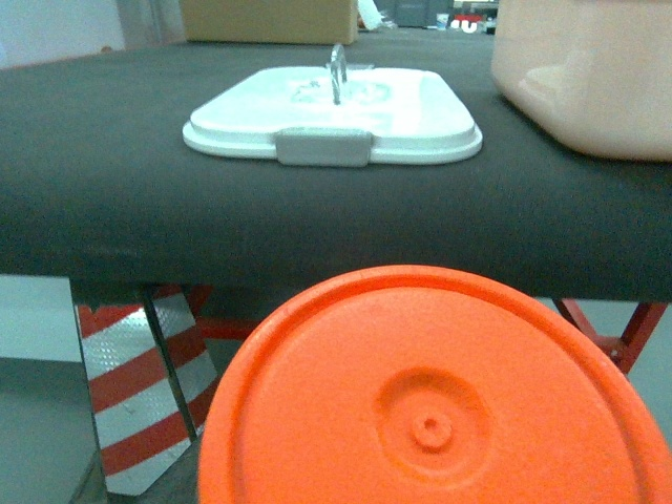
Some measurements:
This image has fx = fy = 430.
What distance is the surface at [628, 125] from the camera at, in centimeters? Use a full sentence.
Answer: The z-distance from the camera to the surface at [628, 125] is 27 cm.
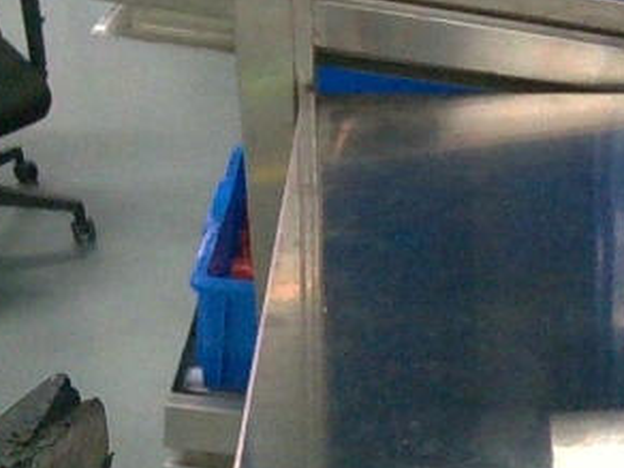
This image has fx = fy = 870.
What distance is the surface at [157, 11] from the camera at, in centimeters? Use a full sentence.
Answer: The z-distance from the camera to the surface at [157, 11] is 78 cm.
